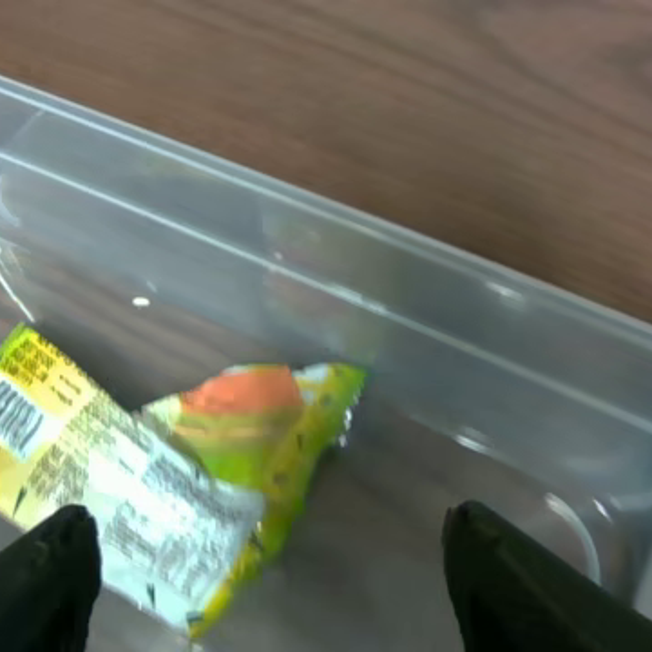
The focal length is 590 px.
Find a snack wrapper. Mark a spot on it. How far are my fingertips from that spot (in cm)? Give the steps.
Where the fingertips would meet: at (261, 535), depth: about 9.5 cm
Snack wrapper: at (187, 473), depth: about 18.3 cm
Ahead = object depth - fingertip depth = 18.3 - 9.5 = 8.8 cm
Right of the fingertips: about -2.4 cm
Down from the fingertips: about 1.2 cm
Total distance = sqrt(ahead^2 + right^2 + down^2) = sqrt(8.8^2 + (-2.4)^2 + 1.2^2) = 9.2 cm
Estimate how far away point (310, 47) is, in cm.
28.9
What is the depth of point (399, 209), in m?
0.25
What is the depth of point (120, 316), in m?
0.23
